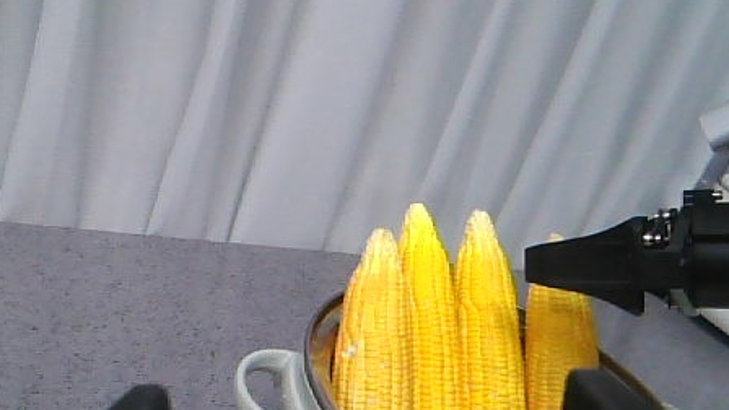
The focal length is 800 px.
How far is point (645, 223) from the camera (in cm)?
44.6
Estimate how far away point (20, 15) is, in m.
0.664
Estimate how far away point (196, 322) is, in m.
0.686
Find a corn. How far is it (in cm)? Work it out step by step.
Pixel: (487, 296)
Edges: (461, 352), (519, 349)
Size in the image = √((519 - 461)² + (352 - 349)²) = 58 px
True size ≈ 3.8 cm
Depth = focal length · true size / size in the image = 800 · 3.8 / 58 = 52.4 cm
